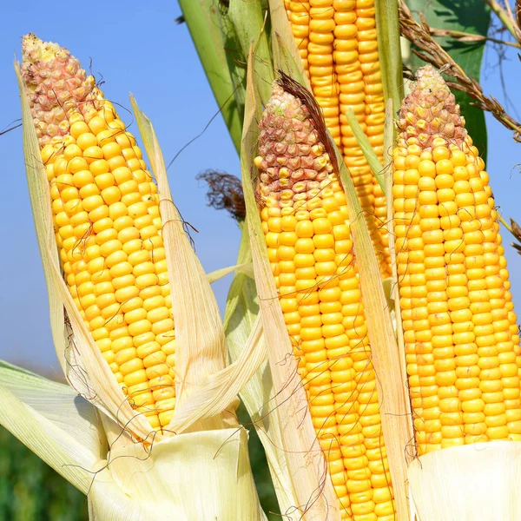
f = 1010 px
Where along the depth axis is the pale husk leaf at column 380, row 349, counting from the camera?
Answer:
It's about 42.3 cm away.
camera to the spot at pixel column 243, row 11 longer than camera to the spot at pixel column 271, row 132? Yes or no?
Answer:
yes
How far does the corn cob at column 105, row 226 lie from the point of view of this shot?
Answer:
42.2 cm from the camera.
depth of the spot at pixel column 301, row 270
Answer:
Looks like 41.5 cm.
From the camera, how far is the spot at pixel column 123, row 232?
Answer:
Depth: 42.1 cm.
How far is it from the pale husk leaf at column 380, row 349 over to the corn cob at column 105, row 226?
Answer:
I get 12.6 cm.
